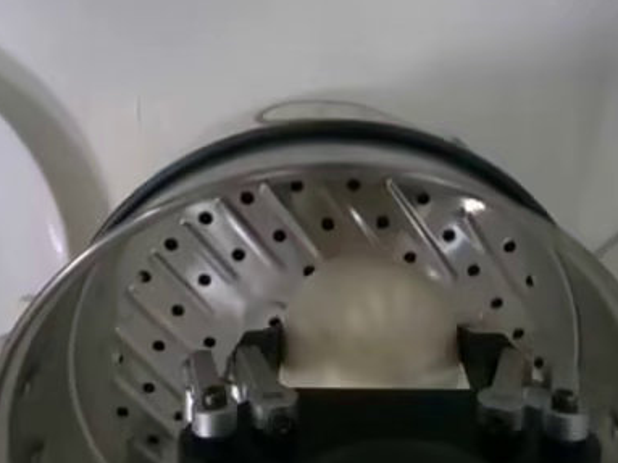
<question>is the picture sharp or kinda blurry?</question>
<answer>a bit soft and blurry</answer>
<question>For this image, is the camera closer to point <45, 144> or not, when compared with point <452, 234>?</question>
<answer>No</answer>
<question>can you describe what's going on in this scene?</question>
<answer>a gripper is holding a pale, rounded, bun-like item over a round metal pan with lots of small holes and raised ridges. the pan sits on a white surface, and part of a white round item shows at the left edge.</answer>
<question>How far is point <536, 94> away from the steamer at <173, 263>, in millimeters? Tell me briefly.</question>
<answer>Straight line: 301 mm.</answer>
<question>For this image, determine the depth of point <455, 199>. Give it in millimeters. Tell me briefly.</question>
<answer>I'd say 258 mm.</answer>
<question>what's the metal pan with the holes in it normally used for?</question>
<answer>it's normally used for steaming food, with the holes letting steam come up through it.</answer>
